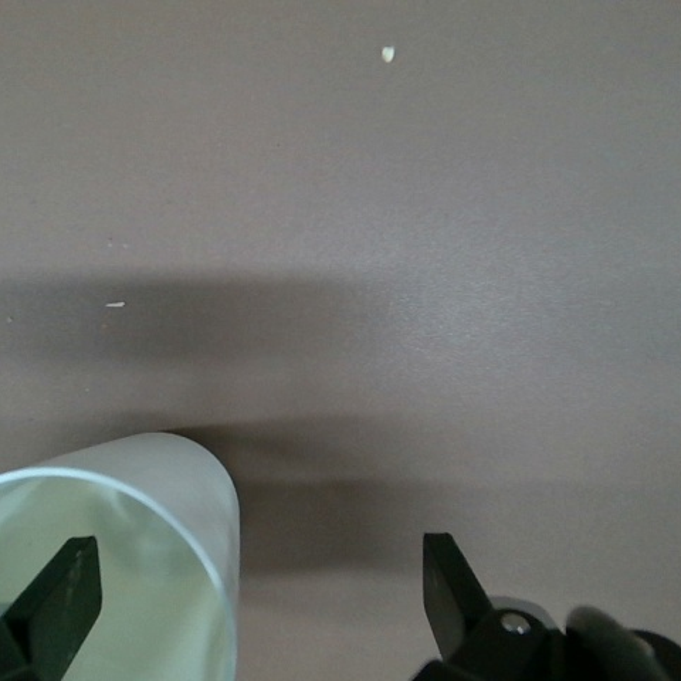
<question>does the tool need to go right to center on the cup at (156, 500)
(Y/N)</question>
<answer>N</answer>
